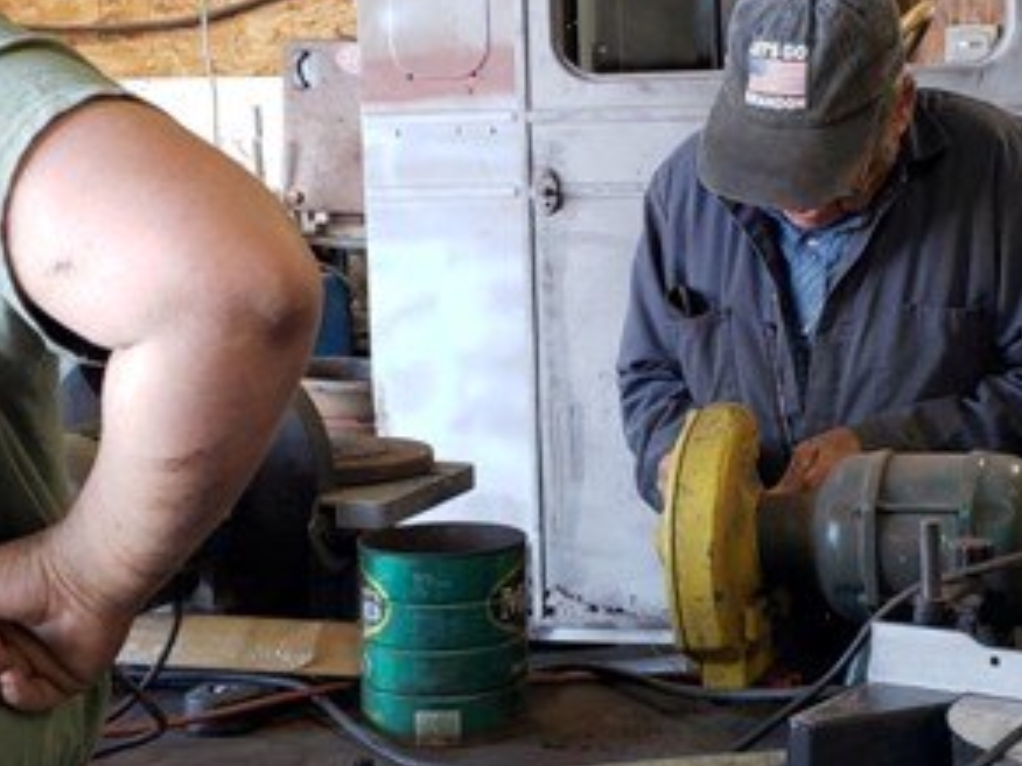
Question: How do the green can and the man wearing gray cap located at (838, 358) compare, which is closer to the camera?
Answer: The green can, by the look of it.

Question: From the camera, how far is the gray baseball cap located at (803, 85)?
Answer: Its depth is about 2.50 m.

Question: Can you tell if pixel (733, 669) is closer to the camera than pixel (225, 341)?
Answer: no

